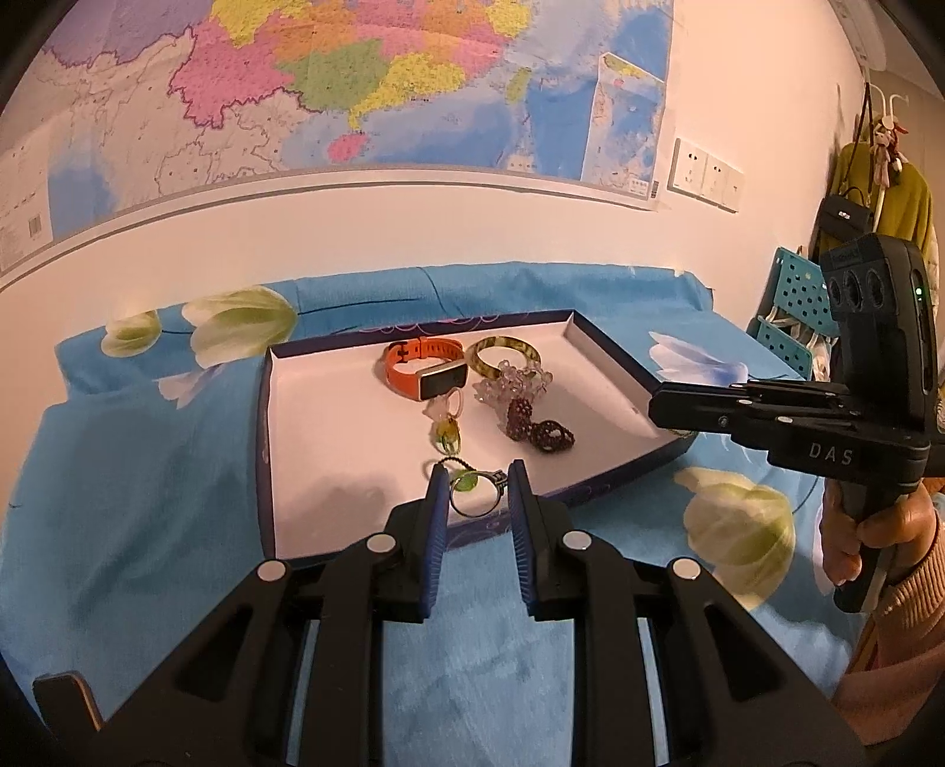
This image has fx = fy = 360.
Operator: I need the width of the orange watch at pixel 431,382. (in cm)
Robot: ~6.1 centimetres
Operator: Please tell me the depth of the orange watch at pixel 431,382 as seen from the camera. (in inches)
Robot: ~10.4 inches
